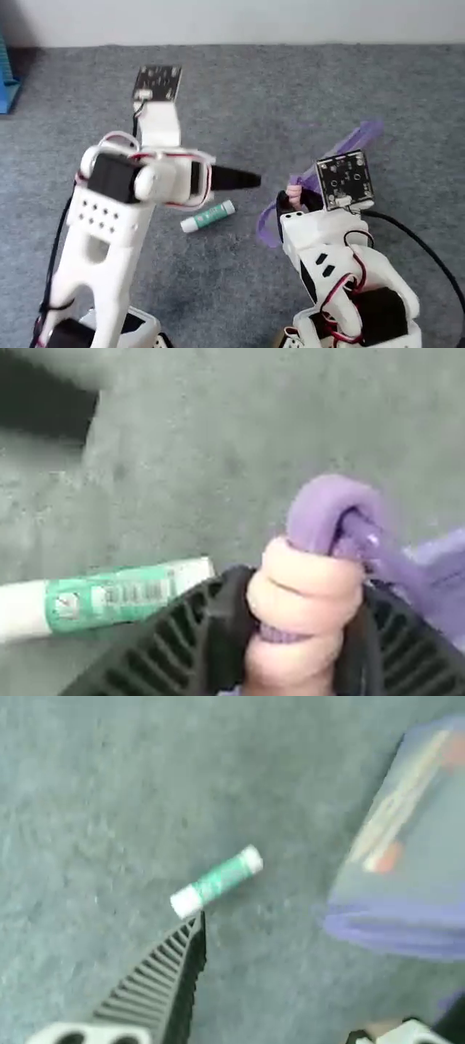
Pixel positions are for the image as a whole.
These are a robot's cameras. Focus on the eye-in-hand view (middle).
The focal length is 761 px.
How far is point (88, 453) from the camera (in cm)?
32.1
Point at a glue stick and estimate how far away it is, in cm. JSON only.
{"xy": [98, 599], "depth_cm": 27.8}
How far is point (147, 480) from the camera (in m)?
0.315
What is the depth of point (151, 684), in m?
0.102
